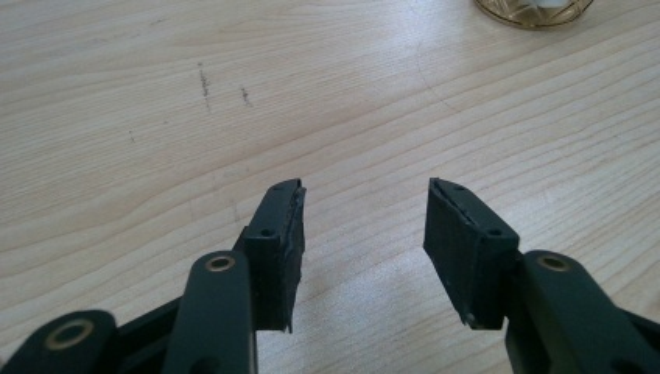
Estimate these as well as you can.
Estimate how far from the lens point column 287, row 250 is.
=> ~8.0 centimeters
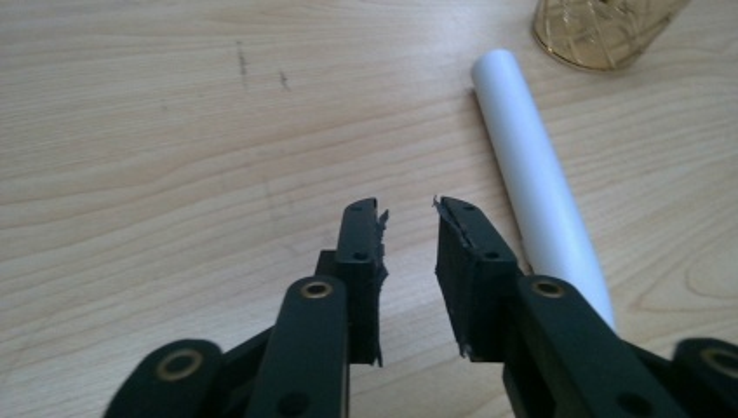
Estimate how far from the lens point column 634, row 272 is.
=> ~16.7 centimeters
